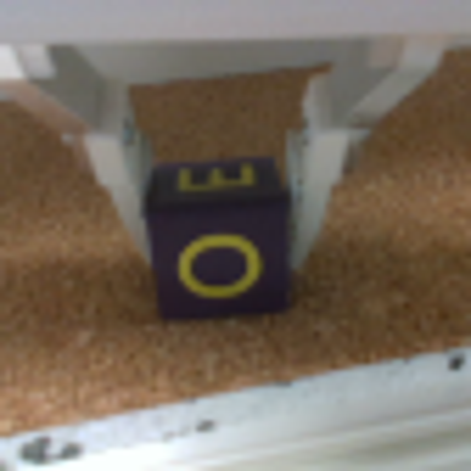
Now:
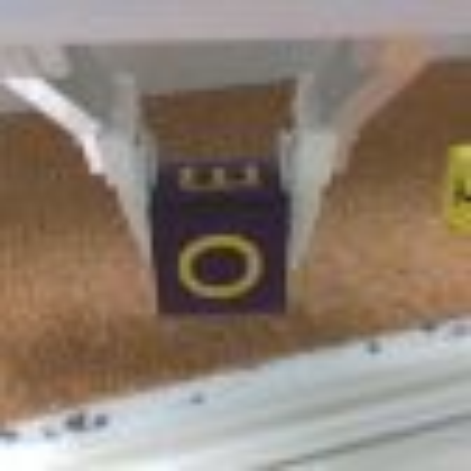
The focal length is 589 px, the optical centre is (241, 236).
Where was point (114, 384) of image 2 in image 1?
[92, 399]
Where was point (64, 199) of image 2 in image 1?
[72, 178]
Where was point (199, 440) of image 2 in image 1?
out of view
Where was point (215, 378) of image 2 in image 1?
[226, 396]
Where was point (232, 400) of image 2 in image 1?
[249, 426]
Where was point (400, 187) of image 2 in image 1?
out of view
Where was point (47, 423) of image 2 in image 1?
out of view
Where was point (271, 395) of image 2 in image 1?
[302, 421]
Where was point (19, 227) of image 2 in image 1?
[16, 207]
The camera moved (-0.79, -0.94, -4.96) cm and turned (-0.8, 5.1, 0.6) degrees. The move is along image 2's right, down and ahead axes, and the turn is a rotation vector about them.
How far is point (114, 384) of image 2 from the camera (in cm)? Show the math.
Same point in image 1: (92, 399)
Lens distortion: small
With the camera's turn undone = (92, 399) rotated by (0.8, -5.1, -0.6) degrees = (37, 396)
Disparity in x = 37 - 114 = -77 px
Pixels from centre = 37 - 241 = -204 px
Depth = (focal length * move right - pixels from centre * move ahead) / disparity = (589 * (-0.79) - (-204) * (-4.96)) / (-77) = (-465.31 - 1011.84) / (-77) = -1477.15 / (-77) = 19.2 cm
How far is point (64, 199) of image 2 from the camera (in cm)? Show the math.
Same point in image 1: (72, 178)
Lens distortion: small
With the camera's turn undone = (72, 178) rotated by (0.8, -5.1, -0.6) degrees = (13, 170)
Disparity in x = 13 - 64 = -51 px
Pixels from centre = 13 - 241 = -228 px
Depth = (focal length * move right - pixels from centre * move ahead) / disparity = (589 * (-0.79) - (-228) * (-4.96)) / (-51) = (-465.31 - 1130.88) / (-51) = -1596.19 / (-51) = 31.3 cm
